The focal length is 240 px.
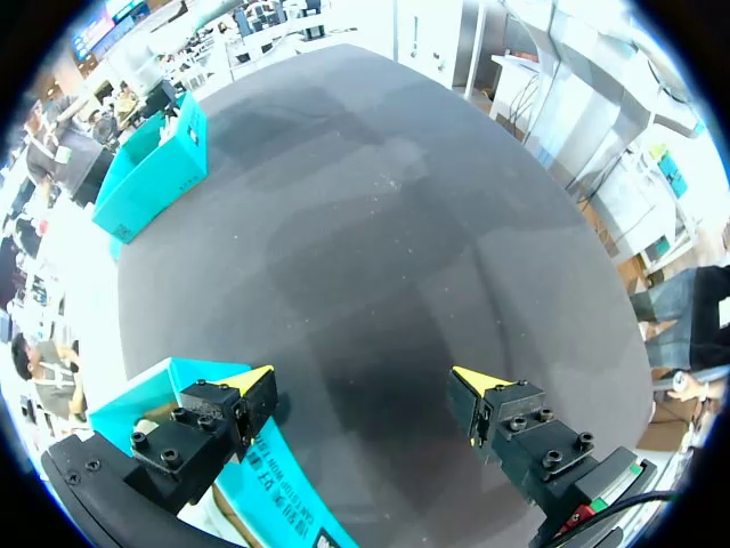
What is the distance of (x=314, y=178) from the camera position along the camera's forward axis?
1.233ft

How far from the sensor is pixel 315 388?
26.8 centimetres

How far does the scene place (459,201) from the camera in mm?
341

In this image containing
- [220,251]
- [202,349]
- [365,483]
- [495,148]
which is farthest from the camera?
[495,148]

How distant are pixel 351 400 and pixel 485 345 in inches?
7.01

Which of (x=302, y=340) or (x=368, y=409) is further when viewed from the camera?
(x=302, y=340)

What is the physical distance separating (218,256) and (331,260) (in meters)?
0.193

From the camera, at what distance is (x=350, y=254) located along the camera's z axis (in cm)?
32.3

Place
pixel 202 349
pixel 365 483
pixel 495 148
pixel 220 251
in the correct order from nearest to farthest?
pixel 365 483, pixel 202 349, pixel 220 251, pixel 495 148

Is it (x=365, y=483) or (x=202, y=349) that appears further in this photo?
(x=202, y=349)

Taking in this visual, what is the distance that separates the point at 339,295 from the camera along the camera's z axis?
30.5 cm

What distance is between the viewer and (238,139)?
448 mm

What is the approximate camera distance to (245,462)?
0.510 feet

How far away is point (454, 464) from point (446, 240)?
0.303 metres

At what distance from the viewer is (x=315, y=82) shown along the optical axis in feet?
1.707

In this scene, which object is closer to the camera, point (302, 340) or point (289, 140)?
point (302, 340)

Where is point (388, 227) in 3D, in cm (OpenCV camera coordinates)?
(3.6, -7.3, 33.3)

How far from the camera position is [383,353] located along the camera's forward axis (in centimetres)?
27.8

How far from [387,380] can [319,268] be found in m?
0.167

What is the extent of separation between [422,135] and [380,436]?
500 millimetres

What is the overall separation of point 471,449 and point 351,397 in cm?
17.0

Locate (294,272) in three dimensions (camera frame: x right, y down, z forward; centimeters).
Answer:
(-9.3, -1.0, 32.1)

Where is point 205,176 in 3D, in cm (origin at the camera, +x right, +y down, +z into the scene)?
(-34.5, -22.7, 41.4)
